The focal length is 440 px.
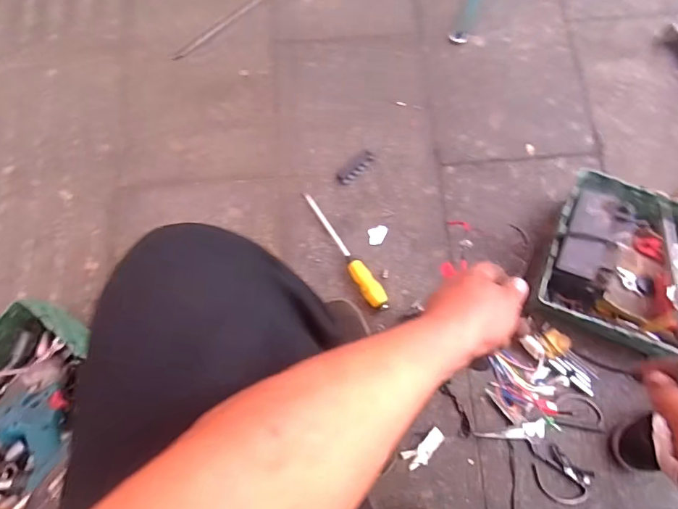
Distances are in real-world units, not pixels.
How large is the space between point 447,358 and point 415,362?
3.9 cm

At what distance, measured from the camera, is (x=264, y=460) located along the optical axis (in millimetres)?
216

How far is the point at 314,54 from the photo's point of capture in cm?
91.2

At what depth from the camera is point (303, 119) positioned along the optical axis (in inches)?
34.37

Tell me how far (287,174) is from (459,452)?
569 mm

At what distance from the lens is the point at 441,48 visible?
0.900 m

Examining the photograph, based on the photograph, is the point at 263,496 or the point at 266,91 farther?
the point at 266,91

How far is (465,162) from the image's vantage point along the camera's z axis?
82.6 cm

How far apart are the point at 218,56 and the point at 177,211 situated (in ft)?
1.134

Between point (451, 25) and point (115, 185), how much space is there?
2.441 feet

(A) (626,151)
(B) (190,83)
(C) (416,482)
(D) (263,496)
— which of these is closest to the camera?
(D) (263,496)

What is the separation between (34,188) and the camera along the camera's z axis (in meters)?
0.845

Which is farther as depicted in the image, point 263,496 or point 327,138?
point 327,138

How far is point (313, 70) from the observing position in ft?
2.946

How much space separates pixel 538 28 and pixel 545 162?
305 millimetres

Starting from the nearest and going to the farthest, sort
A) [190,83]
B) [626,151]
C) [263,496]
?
[263,496], [626,151], [190,83]

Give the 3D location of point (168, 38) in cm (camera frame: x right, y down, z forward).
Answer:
(-36.0, -45.5, 93.5)

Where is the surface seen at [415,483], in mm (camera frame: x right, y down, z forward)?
(119, 355, 679)

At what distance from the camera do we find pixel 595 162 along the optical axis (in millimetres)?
818

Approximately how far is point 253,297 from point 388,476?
19.89 inches

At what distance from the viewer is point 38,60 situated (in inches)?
37.12

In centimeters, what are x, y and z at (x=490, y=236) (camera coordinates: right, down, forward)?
(27.1, -3.2, 77.7)
